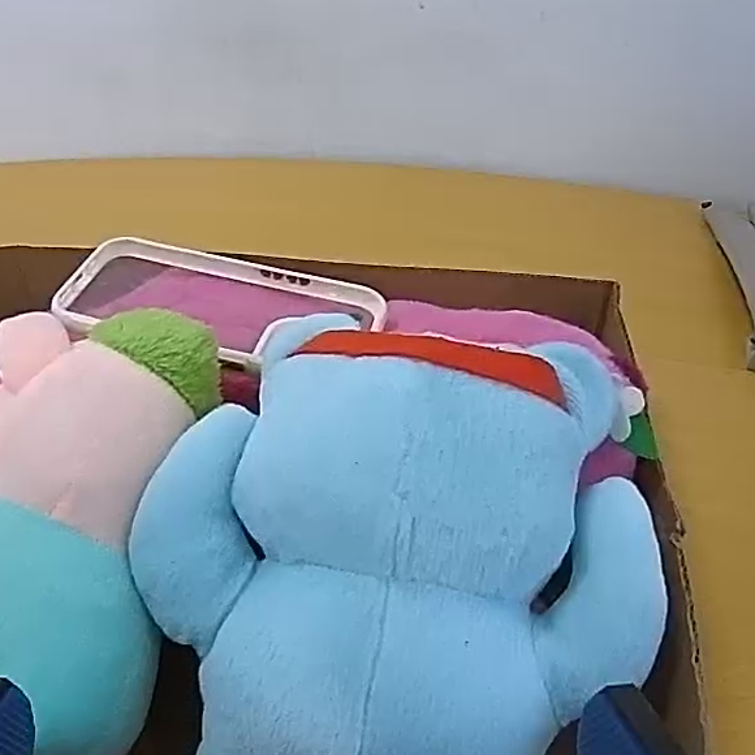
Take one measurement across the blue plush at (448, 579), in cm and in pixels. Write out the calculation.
Real span ~ 18.3 cm
Endpoints: (129, 543), (665, 604)
Span in pixels = sqrt((665 - 129)**2 + (604 - 543)**2) = 539 px
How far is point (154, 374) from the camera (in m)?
0.289
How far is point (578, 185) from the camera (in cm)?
85.0
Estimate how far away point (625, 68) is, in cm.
76.2
